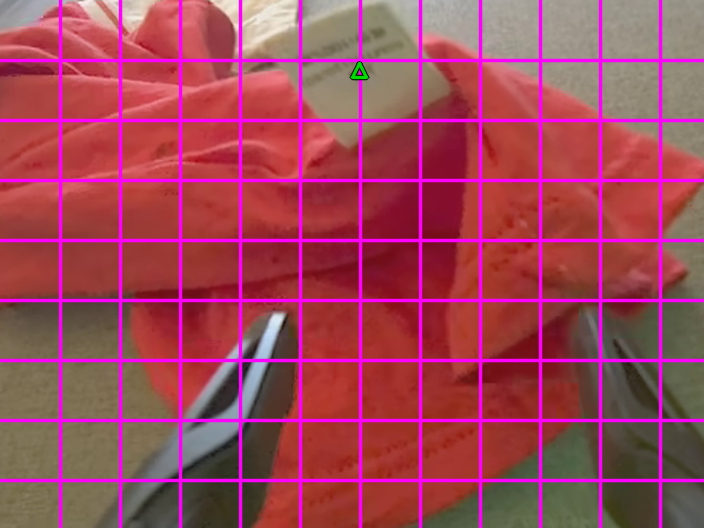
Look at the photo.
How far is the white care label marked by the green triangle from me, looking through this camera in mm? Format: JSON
{"estimate_mm": 139}
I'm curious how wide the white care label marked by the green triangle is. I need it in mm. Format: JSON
{"estimate_mm": 25}
